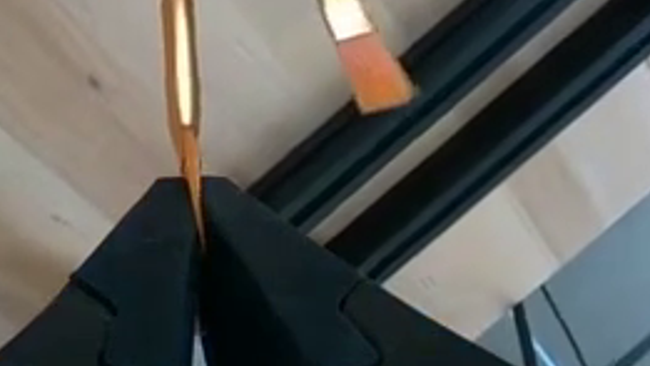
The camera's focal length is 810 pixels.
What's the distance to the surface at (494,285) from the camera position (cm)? 45.0 centimetres.
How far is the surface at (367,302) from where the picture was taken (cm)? 7.5 centimetres.
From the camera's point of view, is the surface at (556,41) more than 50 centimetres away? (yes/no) No.
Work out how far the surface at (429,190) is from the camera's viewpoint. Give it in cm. 36.5 centimetres.
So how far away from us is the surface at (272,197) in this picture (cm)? 32.5 centimetres.
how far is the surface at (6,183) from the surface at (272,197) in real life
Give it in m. 0.104 metres.
